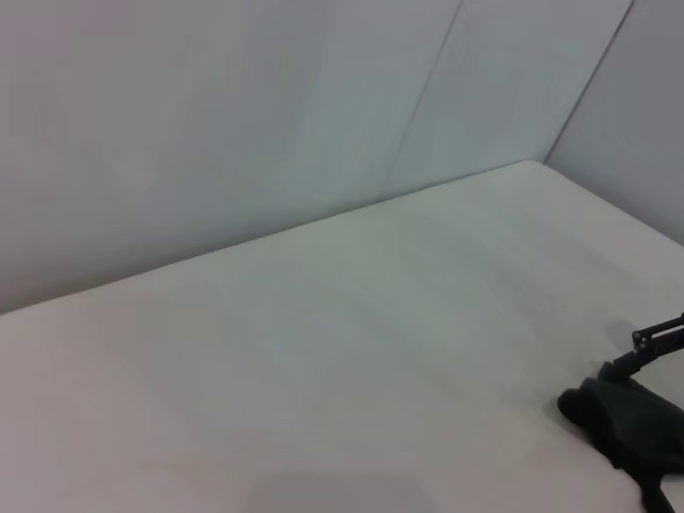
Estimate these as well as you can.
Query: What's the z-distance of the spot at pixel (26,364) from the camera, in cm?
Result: 35.4cm
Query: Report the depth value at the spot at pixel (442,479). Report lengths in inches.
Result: 15.1in
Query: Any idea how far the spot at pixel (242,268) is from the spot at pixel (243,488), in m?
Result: 0.186m
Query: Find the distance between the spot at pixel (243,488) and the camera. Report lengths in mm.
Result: 336mm
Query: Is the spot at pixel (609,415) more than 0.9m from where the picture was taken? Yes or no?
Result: No
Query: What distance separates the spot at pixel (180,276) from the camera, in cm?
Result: 45.3cm
